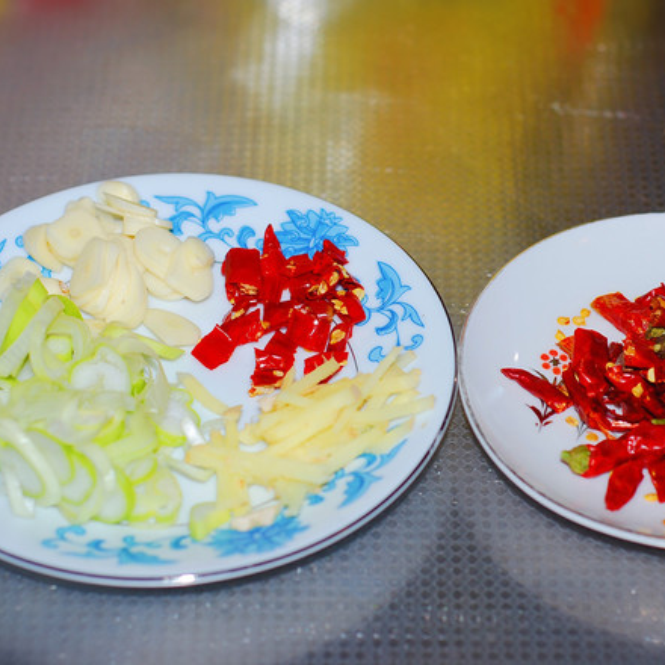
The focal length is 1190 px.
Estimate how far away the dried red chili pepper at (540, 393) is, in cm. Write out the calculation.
Opposite edges: (504, 368), (563, 411)
Physical span ≈ 2.9 cm
Apparent span = √((563 - 504)² + (411 - 368)²) = 73 px
Distance from the camera = focal length × physical span / apparent span = 1190 × 2.9 / 73 = 47.3 cm
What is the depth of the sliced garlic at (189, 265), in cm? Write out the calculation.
Opposite edges: (194, 237), (194, 302)
Physical span ≈ 2.7 cm
Apparent span = 302 - 237 = 65 px
Distance from the camera = focal length × physical span / apparent span = 1190 × 2.7 / 65 = 49.4 cm
